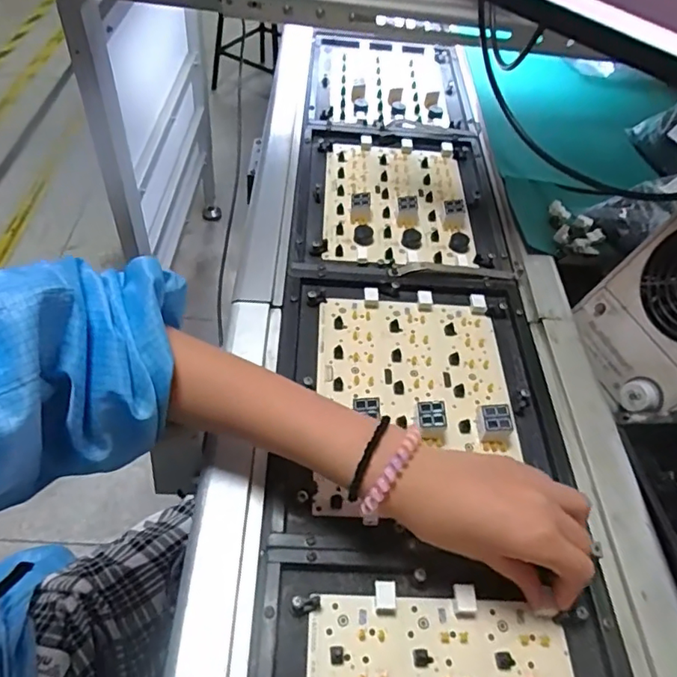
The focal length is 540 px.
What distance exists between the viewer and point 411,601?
1.189ft

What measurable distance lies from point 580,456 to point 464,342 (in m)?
0.14

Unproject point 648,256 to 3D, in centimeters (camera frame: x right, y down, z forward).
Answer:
(29.5, -7.8, 51.4)

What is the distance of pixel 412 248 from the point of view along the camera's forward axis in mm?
579

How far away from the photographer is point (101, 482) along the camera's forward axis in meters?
1.18

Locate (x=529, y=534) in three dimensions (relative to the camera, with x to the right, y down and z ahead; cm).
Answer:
(11.0, 11.3, 31.3)

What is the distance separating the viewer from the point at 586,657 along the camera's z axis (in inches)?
13.83

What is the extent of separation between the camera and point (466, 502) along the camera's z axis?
324 mm

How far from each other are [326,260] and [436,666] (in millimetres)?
368

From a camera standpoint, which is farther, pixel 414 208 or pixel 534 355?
pixel 414 208

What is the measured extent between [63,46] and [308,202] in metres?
2.25

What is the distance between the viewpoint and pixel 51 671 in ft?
1.58

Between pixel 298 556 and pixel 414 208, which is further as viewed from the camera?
pixel 414 208

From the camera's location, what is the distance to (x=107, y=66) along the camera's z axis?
796mm

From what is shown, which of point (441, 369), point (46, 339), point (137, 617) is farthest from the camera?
point (137, 617)

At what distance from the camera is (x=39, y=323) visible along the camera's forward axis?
0.932 feet

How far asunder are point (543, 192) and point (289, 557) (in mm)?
506

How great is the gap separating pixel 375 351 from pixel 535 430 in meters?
0.15

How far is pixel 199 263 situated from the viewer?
5.261 feet

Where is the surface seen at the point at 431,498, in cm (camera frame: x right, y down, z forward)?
(5.6, 9.6, 32.6)

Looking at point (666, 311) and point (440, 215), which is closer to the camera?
point (666, 311)

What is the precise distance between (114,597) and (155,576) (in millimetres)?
44

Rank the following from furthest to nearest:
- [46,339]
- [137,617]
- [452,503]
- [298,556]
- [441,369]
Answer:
[137,617] > [441,369] > [298,556] > [452,503] > [46,339]
